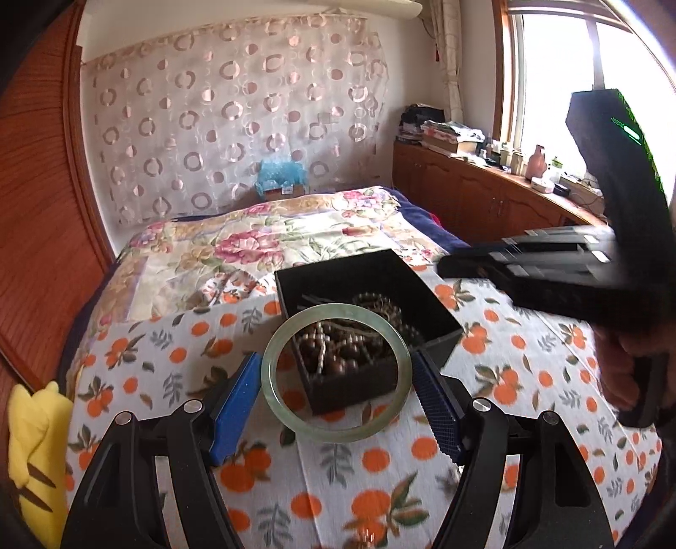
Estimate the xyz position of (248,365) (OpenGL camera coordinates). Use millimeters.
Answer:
(-38, -33, -103)

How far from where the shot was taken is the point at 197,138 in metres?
1.423

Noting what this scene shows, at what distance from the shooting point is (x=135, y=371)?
0.205 metres

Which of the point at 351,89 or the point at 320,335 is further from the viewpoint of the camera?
the point at 351,89

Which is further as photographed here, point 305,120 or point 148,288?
point 305,120

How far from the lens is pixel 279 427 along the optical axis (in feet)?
0.596

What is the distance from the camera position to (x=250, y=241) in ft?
3.309

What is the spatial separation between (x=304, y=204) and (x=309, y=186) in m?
0.791

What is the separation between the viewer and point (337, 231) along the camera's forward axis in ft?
3.473

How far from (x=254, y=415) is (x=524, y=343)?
0.292 metres

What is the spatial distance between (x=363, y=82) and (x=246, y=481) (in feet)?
7.331

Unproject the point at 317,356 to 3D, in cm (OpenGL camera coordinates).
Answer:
(-1.7, -5.8, -21.3)

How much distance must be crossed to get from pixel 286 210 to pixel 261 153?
85.6 centimetres

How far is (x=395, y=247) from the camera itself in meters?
0.953

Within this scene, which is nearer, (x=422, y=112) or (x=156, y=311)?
(x=156, y=311)

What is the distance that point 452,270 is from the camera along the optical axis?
0.506 feet

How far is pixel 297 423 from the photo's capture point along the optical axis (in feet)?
0.345

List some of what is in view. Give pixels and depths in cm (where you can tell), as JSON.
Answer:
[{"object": "black box", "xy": [338, 263], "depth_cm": 26.1}, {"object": "cluttered wooden cabinet", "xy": [485, 190], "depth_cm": 127.2}, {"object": "yellow plush toy", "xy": [30, 443]}, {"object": "pale green bangle", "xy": [335, 436]}, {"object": "orange-print cloth", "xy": [507, 380], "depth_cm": 20.6}]
